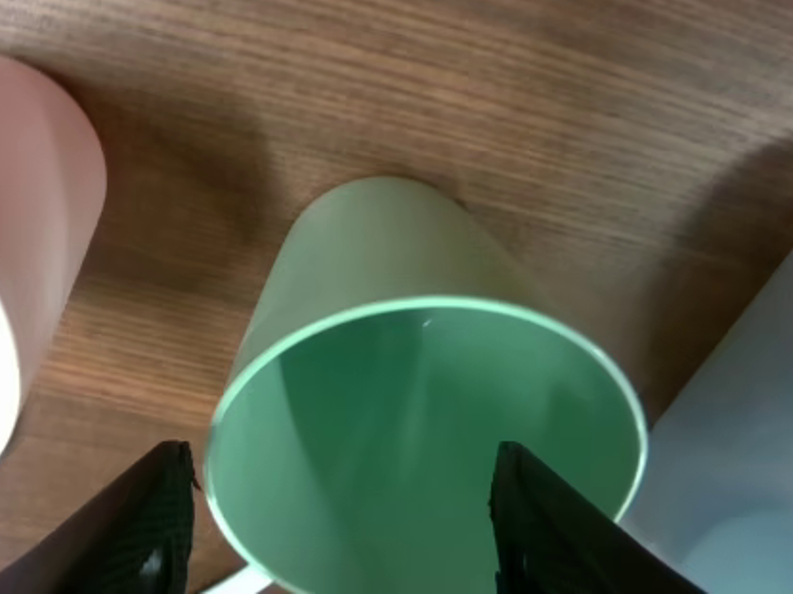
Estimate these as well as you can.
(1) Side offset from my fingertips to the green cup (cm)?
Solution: 1.8 cm to the right
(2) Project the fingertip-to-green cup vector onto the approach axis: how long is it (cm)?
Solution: ~7.3 cm
